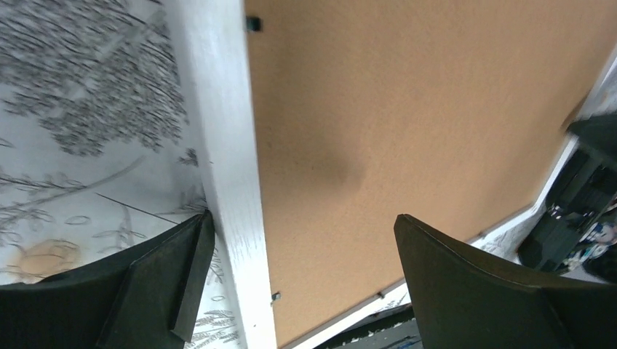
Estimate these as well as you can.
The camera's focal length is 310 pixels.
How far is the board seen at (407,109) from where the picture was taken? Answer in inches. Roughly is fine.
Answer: 7 inches
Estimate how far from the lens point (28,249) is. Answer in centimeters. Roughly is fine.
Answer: 12 centimeters
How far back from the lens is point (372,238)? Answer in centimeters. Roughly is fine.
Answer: 23 centimeters
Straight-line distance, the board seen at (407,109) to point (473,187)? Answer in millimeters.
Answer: 139 millimeters
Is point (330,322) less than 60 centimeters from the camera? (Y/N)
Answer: Y
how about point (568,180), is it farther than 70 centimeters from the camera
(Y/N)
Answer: N
